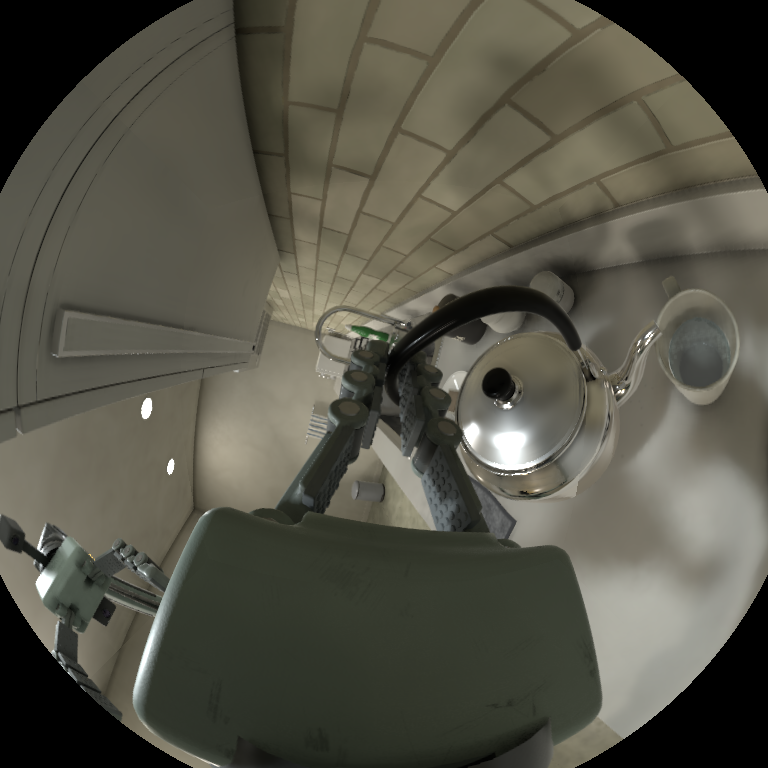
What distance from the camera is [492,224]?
323 mm

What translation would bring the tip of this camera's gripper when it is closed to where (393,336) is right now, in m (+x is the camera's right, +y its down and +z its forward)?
(0.039, -0.215, 1.037)

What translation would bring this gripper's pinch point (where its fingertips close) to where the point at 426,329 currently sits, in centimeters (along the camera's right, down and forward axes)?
(1.5, -2.0, -2.9)

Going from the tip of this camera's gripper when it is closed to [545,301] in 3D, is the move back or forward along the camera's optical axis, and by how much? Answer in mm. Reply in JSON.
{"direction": "back", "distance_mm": 52}

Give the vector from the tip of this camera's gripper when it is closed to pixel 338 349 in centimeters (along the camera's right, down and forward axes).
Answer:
(-43.3, -31.8, 223.8)

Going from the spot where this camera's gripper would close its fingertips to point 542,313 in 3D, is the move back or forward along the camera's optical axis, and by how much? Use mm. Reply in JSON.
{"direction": "back", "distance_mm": 50}

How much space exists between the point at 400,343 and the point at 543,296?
77 millimetres

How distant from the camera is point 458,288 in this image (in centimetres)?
58.6

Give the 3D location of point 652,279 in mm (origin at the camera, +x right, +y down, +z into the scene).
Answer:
(352, -137, 185)

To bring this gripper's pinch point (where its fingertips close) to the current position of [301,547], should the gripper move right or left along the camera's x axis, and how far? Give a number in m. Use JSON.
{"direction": "left", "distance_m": 0.019}

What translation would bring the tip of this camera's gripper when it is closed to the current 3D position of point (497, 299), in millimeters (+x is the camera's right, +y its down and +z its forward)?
(44, -31, -49)

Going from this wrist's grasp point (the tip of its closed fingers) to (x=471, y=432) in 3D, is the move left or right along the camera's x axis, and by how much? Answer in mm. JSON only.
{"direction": "right", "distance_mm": 61}

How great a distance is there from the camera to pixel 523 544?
0.31m

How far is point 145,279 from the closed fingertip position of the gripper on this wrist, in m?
0.25

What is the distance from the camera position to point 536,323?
1.323ft

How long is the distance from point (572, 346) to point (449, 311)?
0.242 feet

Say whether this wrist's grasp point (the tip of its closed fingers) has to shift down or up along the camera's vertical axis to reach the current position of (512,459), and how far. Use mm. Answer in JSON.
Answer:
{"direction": "down", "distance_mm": 56}

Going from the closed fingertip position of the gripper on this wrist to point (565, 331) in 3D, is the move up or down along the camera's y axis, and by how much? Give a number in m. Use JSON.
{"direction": "up", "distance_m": 0.020}

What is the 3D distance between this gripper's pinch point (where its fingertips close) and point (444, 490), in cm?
8.2
